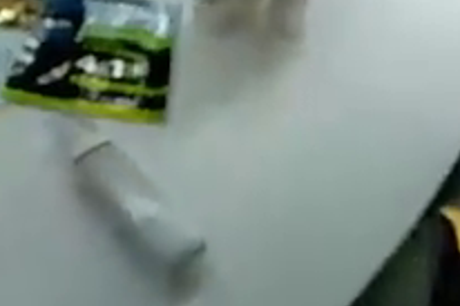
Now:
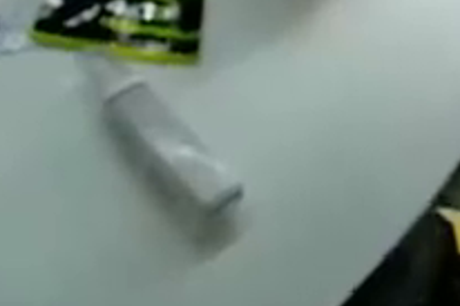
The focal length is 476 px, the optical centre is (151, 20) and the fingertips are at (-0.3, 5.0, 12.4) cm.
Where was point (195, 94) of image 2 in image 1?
[162, 151]
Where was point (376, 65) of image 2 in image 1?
[340, 117]
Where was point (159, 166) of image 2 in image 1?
[126, 223]
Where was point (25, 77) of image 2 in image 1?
out of view
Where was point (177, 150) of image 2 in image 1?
[143, 207]
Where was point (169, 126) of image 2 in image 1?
[136, 184]
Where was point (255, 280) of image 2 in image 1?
out of view
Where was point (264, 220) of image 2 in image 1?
[228, 273]
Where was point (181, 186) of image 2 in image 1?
[147, 242]
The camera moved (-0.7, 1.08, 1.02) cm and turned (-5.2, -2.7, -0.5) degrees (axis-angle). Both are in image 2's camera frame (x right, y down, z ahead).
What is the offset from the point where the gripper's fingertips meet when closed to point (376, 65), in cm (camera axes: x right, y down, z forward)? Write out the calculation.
Match in image 1: (340, 117)
Lens distortion: too large to triangulate
Estimated depth ≈ 31.7 cm
Right of the camera ≈ 16.3 cm
Down from the camera ≈ 3.3 cm
From the fingertips = (right, down, depth) - fingertips = (16.3, 3.3, 31.7) - (-0.3, 5.0, 12.4) = (16.6, -1.7, 19.3) cm
Between the fingers? no
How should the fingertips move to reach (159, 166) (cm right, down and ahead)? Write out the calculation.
Match in image 1: (126, 223)
Lens distortion: too large to triangulate
Estimated depth ≈ 22.8 cm
Right of the camera ≈ 0.4 cm
Down from the camera ≈ 7.2 cm
From the fingertips = (right, down, depth) - fingertips = (0.4, 7.2, 22.8) - (-0.3, 5.0, 12.4) = (0.7, 2.2, 10.4) cm
Between the fingers? no
